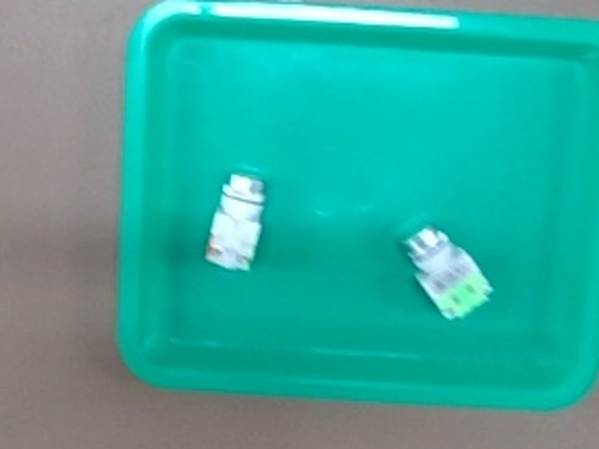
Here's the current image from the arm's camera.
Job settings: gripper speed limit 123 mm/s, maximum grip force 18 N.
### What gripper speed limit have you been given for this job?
123 mm/s

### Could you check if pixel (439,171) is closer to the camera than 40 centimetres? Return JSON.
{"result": false}

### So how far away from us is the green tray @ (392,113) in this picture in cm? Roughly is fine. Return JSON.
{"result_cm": 56}

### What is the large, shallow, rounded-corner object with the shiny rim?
A green plastic tray

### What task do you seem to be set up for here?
Picking small parts from a tray

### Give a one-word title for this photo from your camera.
Components

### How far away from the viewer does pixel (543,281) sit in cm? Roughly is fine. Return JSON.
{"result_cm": 59}

